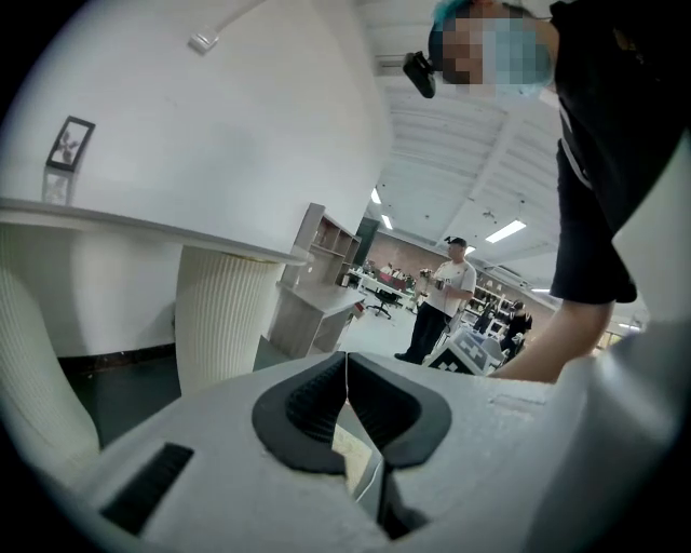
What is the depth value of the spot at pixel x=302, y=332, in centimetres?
109.6 centimetres
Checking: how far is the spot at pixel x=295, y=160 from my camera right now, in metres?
0.823 metres
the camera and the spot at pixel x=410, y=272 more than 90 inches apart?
Yes
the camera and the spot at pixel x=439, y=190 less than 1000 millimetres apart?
No
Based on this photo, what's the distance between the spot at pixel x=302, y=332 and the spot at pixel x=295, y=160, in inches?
44.0 inches
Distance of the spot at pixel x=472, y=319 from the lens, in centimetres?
454.1 centimetres
